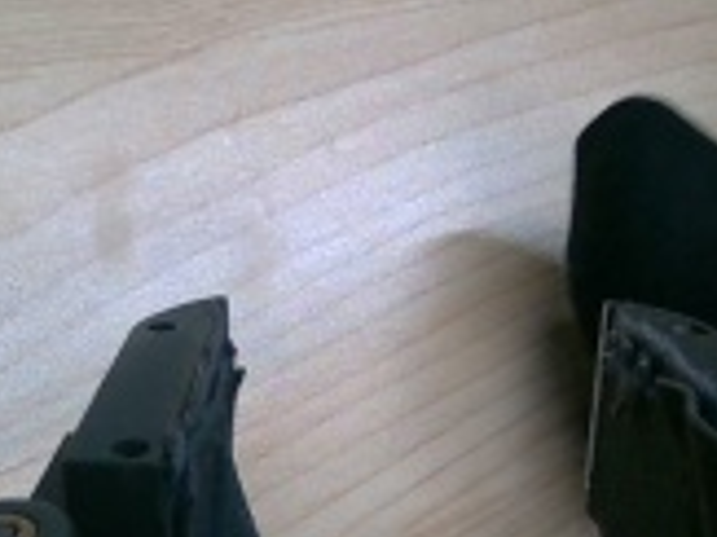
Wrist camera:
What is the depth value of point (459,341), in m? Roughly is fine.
approx. 0.17 meters
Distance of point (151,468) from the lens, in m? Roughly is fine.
approx. 0.07 meters
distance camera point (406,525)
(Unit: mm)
approx. 150 millimeters
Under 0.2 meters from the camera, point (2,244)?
yes
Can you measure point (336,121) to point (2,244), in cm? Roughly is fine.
approx. 6 centimeters
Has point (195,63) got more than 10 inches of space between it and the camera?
no
